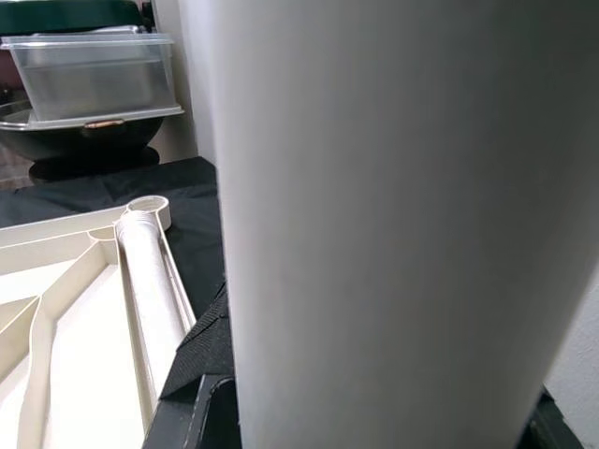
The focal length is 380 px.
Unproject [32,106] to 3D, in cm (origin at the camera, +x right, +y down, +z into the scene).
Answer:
(-49.1, -21.1, 68.3)

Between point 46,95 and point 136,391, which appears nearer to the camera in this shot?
point 136,391

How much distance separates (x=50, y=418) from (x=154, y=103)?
63.8 centimetres

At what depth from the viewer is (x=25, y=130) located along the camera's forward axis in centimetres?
67.9

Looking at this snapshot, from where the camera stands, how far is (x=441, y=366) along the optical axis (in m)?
0.051

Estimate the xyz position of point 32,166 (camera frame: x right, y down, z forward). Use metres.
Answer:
(-0.523, -0.107, 0.728)

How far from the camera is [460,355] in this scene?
0.051 meters

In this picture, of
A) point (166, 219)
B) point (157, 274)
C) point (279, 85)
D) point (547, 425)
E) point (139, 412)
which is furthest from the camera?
point (166, 219)

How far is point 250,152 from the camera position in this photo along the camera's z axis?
4.3 cm

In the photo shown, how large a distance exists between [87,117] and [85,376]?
0.580 meters

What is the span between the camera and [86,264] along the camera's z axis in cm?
41.4

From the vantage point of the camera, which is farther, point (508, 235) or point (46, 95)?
point (46, 95)

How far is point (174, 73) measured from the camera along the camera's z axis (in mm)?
762

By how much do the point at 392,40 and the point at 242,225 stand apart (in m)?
0.027

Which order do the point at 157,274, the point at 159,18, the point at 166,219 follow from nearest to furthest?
the point at 157,274
the point at 166,219
the point at 159,18

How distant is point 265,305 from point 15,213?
66.7 cm

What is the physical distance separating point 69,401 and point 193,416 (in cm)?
27.9

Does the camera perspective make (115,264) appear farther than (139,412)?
Yes

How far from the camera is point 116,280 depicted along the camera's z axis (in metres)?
0.406

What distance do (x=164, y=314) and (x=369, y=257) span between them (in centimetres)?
31.0

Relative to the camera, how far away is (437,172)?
1.56 inches

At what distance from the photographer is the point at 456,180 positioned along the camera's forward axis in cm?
4.0

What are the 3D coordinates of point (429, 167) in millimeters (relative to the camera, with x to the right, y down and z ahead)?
(13, -6, 39)
